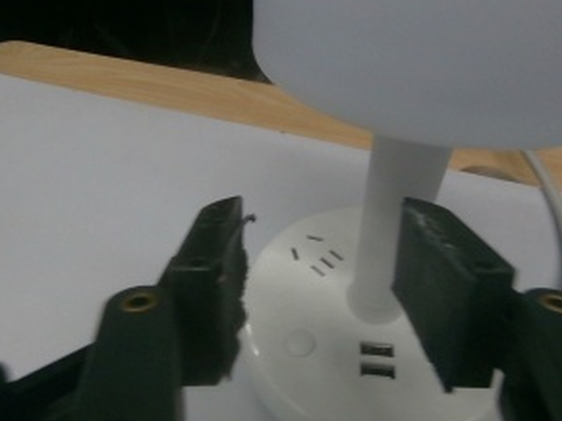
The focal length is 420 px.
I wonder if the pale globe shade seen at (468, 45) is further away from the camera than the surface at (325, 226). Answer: no
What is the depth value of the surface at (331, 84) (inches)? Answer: approx. 3.1in
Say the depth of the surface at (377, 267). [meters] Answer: approx. 0.149m
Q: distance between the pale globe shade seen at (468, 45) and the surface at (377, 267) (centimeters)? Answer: approx. 9.6cm
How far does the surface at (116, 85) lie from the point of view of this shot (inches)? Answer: approx. 16.2in
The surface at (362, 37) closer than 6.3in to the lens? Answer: yes
